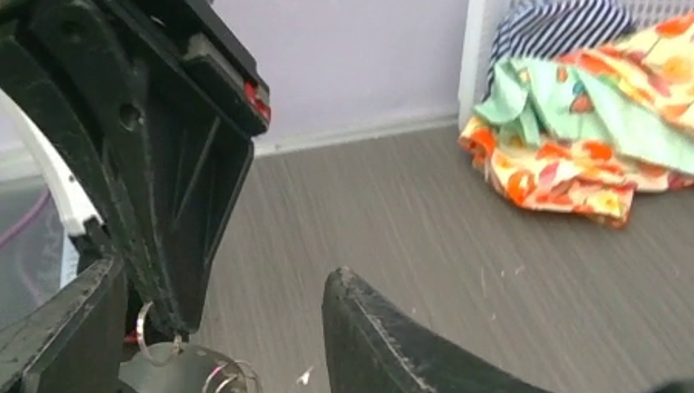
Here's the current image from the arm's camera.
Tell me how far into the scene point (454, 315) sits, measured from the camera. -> 25.6 inches
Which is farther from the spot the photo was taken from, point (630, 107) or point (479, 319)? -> point (630, 107)
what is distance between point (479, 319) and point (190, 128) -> 18.2 inches
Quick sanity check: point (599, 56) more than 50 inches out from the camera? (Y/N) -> N
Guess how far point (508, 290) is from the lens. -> 26.6 inches
